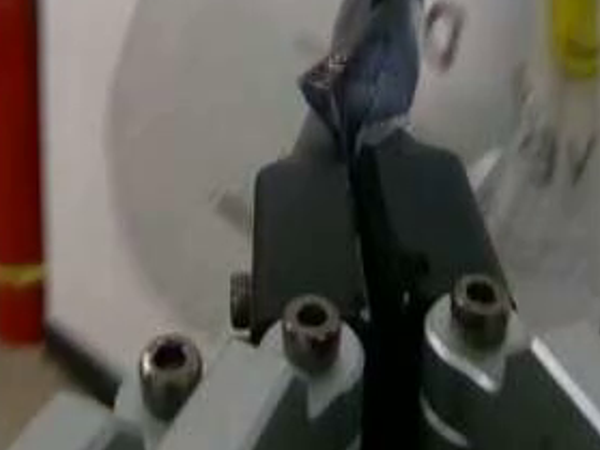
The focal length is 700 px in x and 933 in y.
Looking at this photo, is the surface at (463, 358) or the surface at (37, 76) farther from where the picture was taken? Answer in a sentence.
The surface at (37, 76) is the more distant one.
The surface at (327, 268) — depth? A rough figure will do. Tell me briefly.
103 millimetres, roughly.
At what distance from the camera does the surface at (7, 326) appear? A rough figure will do. Tell me briefly.
Roughly 1041 millimetres from the viewpoint.
Can you tell how far the surface at (56, 308) is from the camera? A rough figure will do. Tell me briefly.
Estimated at 981 millimetres.
What's the depth of the surface at (95, 345) in this frame? A rough figure will do. Answer in a sentence.
It's about 919 millimetres away.
In the actual world, the surface at (7, 326) is how far from the surface at (11, 289)? A rough figure will do. Tell me briefly.
Somewhere around 44 millimetres.
Give the depth of the surface at (11, 289) relative to the camera. A rough figure will do. Answer in a sentence.
The camera is 1029 millimetres from the surface at (11, 289).
